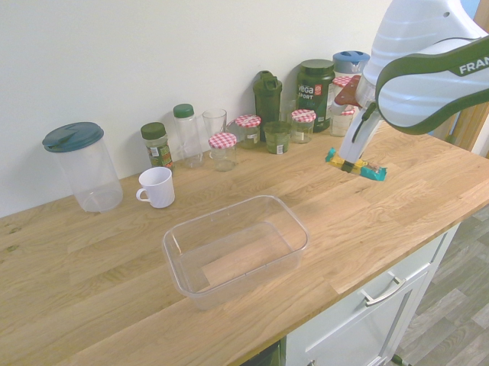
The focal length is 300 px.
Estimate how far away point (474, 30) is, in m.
0.383
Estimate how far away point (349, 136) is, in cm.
51.8
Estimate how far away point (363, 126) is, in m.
0.498
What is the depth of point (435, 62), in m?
0.333
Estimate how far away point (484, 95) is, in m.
0.309
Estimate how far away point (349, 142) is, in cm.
52.4
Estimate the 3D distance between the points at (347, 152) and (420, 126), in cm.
17.0
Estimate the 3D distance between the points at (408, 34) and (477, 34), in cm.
8.0
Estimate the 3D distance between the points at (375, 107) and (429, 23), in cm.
14.0
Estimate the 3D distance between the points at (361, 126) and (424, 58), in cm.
14.9
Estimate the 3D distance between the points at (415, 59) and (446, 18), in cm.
9.6
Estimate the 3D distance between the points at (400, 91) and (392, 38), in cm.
11.8
